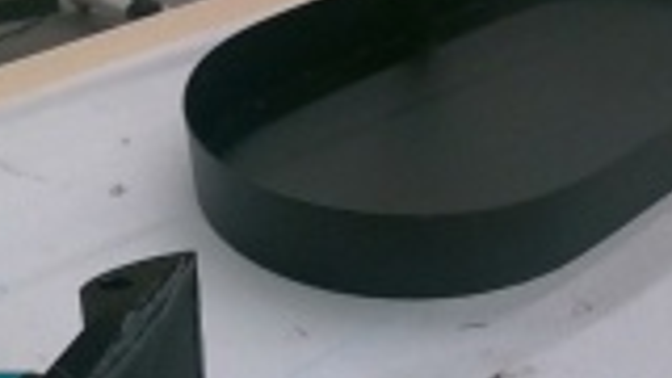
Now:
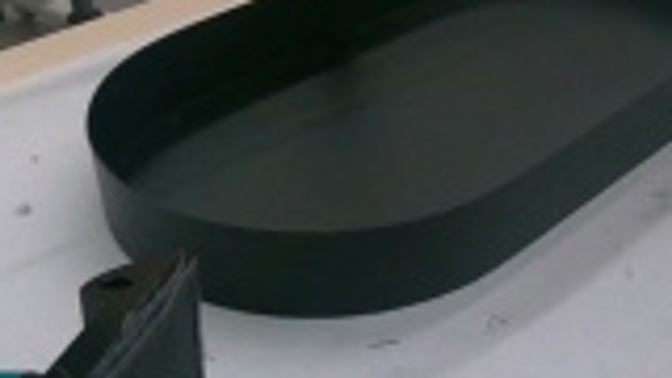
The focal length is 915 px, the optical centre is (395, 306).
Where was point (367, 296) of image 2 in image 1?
[456, 279]
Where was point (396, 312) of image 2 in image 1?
[484, 296]
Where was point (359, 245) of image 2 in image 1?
[452, 229]
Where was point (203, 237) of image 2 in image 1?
[300, 217]
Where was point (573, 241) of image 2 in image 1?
[655, 231]
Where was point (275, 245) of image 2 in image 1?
[371, 227]
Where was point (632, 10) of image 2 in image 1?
out of view
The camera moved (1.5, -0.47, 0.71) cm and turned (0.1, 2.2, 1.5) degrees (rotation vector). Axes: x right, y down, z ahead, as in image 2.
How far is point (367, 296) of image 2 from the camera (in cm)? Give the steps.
Match in image 1: (456, 279)
Lens distortion: small
Corrected for the turn = (456, 279) rotated by (-0.1, -2.2, -1.5) degrees = (420, 280)
Disparity in x = 420 - 367 = 53 px
Pixels from centre = 420 - 395 = 25 px
Depth = (focal length * move right - pixels from centre * move ahead) / disparity = (915 * 1.5 - 25 * 0.71) / 53 = (1372.5 - 17.75) / 53 = 1354.75 / 53 = 25.6 cm
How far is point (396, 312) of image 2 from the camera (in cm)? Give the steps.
Match in image 1: (484, 296)
Lens distortion: small
Corrected for the turn = (484, 296) rotated by (-0.1, -2.2, -1.5) degrees = (448, 296)
Disparity in x = 448 - 396 = 52 px
Pixels from centre = 448 - 395 = 53 px
Depth = (focal length * move right - pixels from centre * move ahead) / disparity = (915 * 1.5 - 53 * 0.71) / 52 = (1372.5 - 37.63) / 52 = 1334.87 / 52 = 25.7 cm
